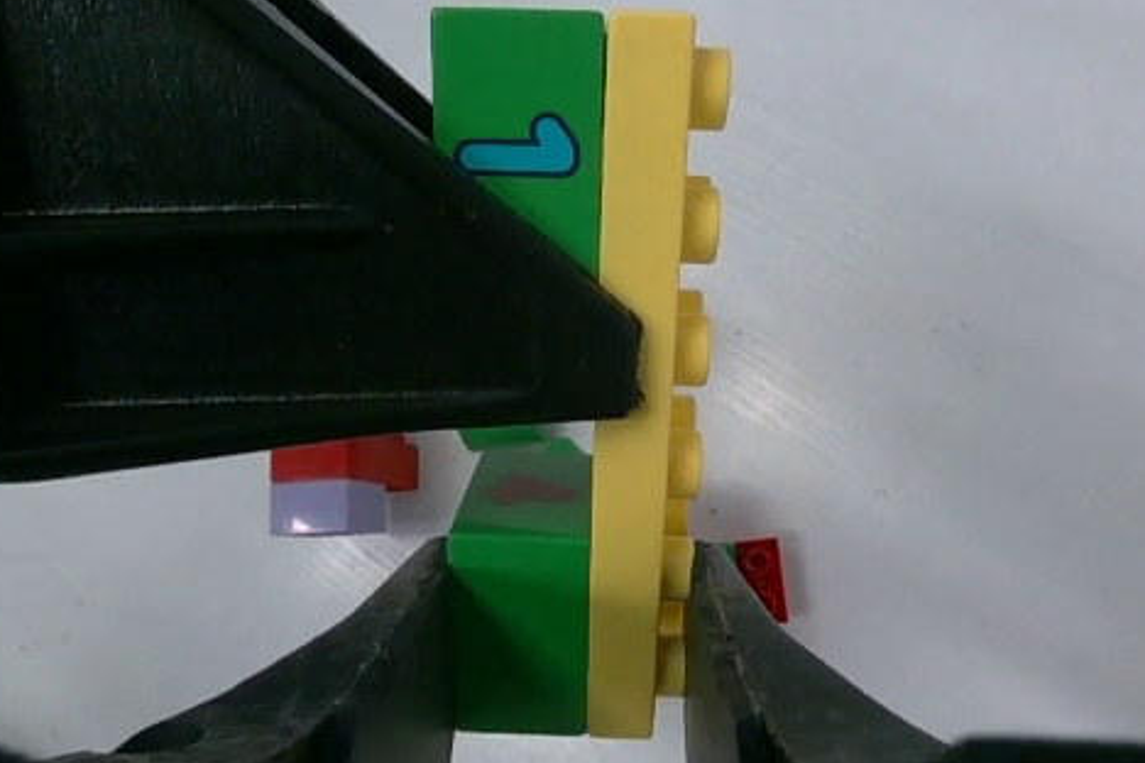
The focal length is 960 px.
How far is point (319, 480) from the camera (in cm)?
34.7
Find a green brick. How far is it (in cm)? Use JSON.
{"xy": [522, 524], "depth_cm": 13.2}
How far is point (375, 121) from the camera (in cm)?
10.0
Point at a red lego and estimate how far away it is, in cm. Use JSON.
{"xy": [771, 573], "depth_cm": 35.2}
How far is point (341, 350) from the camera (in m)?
0.109
